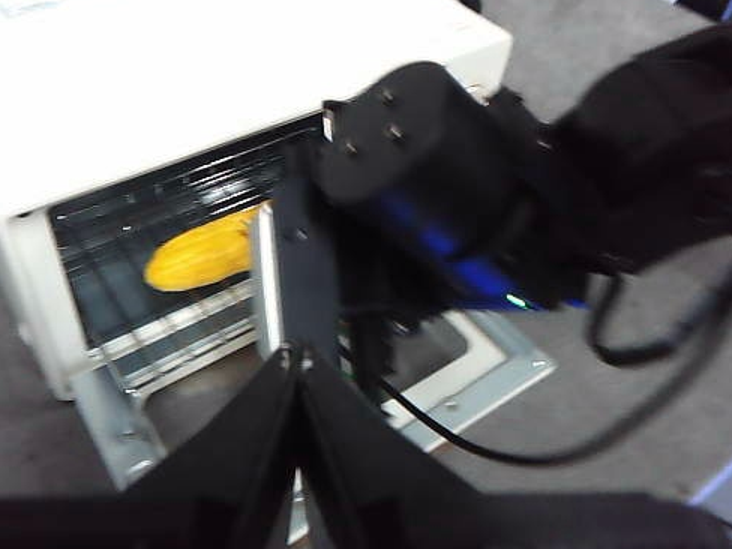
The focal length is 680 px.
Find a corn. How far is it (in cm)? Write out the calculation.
Pixel: (198, 257)
Opposite edges: (195, 227), (217, 283)
Span in pixels = √((217 − 195)² + (283 − 227)²) = 60 px
True span ≈ 3.9 cm
Depth = focal length × true span ÷ span in pixels = 680 × 3.9 ÷ 60 = 44.2 cm
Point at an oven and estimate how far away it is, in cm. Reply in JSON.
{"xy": [182, 47], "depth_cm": 43.3}
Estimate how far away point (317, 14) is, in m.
0.47
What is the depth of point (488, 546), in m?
0.05
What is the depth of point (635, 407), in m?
0.50
